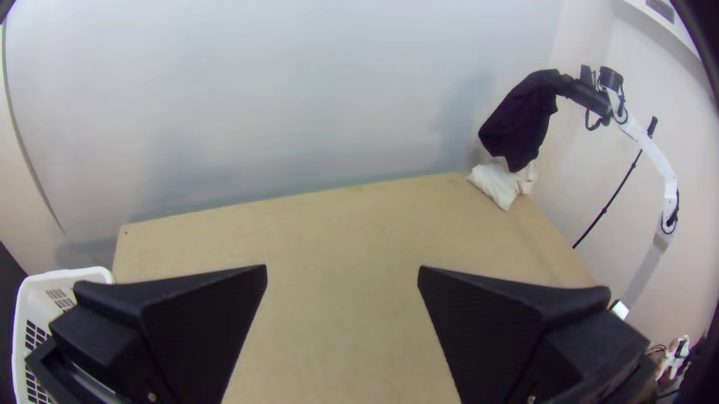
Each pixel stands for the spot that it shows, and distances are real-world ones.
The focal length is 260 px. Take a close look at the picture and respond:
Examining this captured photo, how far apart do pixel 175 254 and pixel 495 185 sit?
0.842 metres

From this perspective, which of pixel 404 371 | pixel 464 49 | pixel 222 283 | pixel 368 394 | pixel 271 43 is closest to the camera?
pixel 222 283

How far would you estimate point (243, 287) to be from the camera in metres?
0.086

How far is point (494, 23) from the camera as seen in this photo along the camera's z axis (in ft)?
1.802

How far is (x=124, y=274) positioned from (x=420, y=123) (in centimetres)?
86.9

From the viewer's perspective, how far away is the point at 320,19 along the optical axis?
17.47 inches

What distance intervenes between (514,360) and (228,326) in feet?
0.281

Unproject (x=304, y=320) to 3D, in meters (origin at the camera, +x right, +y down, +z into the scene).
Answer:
(-0.059, 0.183, 0.384)

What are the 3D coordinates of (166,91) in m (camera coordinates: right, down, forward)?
(-0.375, -0.248, 0.421)

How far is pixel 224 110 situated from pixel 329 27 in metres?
0.297

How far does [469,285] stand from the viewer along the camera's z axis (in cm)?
6.9

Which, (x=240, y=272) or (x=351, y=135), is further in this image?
(x=351, y=135)

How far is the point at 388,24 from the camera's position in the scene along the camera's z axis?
19.46 inches

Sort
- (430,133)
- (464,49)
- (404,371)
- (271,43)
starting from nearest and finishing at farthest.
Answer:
(404,371) → (271,43) → (464,49) → (430,133)

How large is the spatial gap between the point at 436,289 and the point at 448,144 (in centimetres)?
87.7

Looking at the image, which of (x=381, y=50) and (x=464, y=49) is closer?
(x=381, y=50)

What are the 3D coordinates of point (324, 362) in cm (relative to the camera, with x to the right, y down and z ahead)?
(-2.5, 23.4, 33.7)

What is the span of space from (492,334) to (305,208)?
528mm

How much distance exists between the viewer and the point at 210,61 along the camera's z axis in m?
0.423

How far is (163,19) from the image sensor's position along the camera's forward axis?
1.021 ft

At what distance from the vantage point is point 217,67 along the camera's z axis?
1.439 ft

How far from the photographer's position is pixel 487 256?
529 millimetres

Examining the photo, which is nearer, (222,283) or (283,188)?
(222,283)
